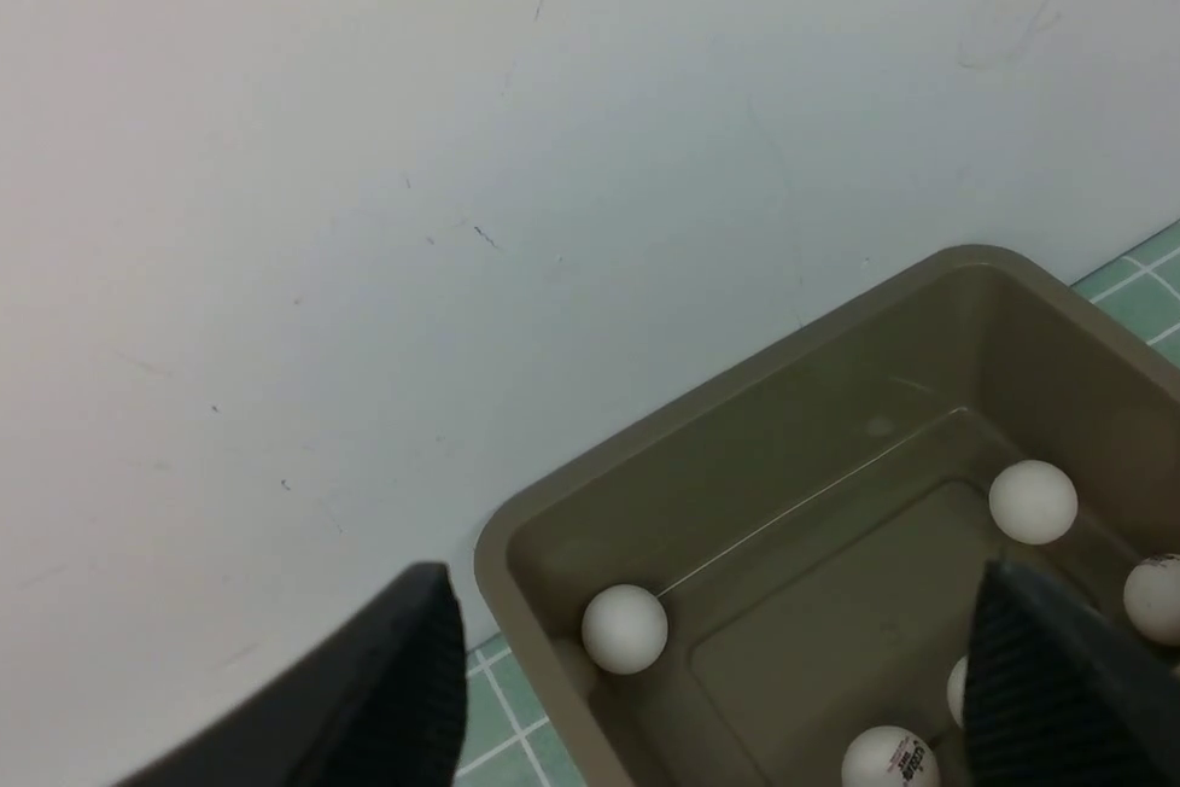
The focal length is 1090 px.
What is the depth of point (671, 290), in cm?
47.6
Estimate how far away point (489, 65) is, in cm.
35.8
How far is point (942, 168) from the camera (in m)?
0.52
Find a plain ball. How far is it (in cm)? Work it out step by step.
Location: (624, 625)
Edges: (624, 584), (624, 674)
Span in pixels = 674 - 584 = 90 px
Physical span: about 4.1 cm
Depth = focal length * physical span / span in pixels = 1090 * 4.1 / 90 = 49.7 cm
